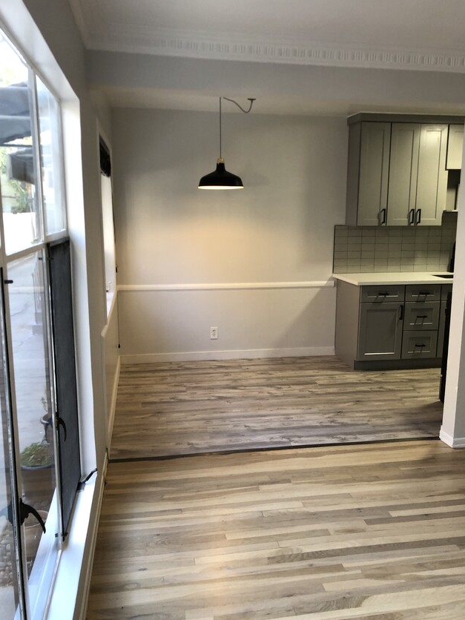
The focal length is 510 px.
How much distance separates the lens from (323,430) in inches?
144

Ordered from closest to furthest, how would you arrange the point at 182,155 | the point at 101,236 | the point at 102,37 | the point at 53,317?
1. the point at 53,317
2. the point at 102,37
3. the point at 101,236
4. the point at 182,155

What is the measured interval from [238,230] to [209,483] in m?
2.93

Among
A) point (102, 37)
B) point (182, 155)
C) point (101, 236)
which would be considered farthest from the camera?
point (182, 155)

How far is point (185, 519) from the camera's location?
261cm

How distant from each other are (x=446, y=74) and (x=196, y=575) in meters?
3.06

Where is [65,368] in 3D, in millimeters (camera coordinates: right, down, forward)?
(-752, 262, 2286)

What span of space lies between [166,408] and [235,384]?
0.80m

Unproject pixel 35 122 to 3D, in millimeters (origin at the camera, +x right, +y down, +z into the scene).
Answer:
(-694, -659, 1788)

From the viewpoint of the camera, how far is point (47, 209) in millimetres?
2084

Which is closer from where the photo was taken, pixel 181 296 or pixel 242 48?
pixel 242 48

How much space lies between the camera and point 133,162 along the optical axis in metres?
4.89

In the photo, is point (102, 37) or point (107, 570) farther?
point (102, 37)

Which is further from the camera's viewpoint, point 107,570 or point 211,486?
point 211,486

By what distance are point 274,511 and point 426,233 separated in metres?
3.93

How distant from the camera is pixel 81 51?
2494mm

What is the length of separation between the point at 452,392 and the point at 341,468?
38.1 inches

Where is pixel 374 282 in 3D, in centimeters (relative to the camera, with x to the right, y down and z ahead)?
(136, -26, 483)

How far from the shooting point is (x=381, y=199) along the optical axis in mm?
5071

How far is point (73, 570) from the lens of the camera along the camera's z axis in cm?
191

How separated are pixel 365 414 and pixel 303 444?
2.51 feet

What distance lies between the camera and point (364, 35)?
2.72 metres

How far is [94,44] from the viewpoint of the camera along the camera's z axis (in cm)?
266
